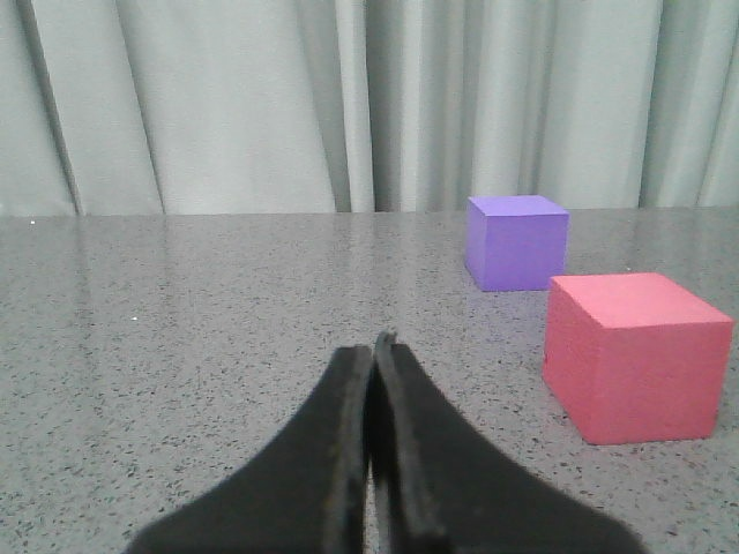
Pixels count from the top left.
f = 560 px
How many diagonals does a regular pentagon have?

A regular pentagon has five diagonals.

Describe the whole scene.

Two plain cubes, one purple and one pinkish red, sit on the right side of a speckled grey surface. Pale curtain-like folds hang behind the surface. A dark, pointed gripper reaches in from the bottom of the view.

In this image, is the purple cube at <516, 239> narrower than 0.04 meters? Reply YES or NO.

NO

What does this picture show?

It shows a dark gripper over a speckled surface with two coloured cubes on it, in front of a pale draped backdrop.

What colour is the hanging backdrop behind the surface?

The backdrop is a pale greyish white.

